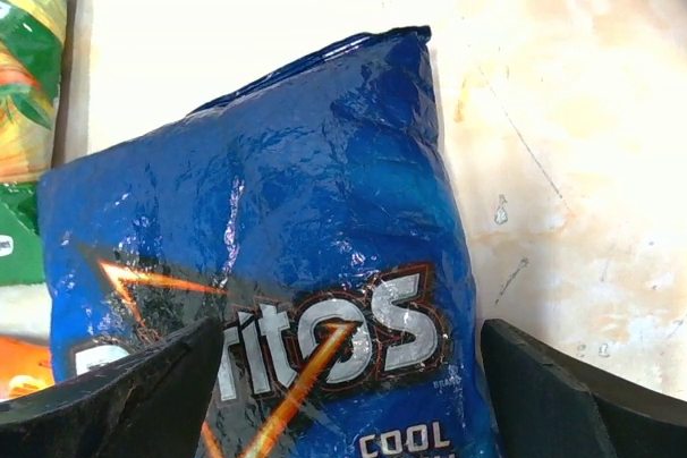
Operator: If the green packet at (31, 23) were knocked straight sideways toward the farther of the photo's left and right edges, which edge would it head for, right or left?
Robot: right
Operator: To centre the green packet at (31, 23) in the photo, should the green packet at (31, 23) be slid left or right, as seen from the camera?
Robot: right
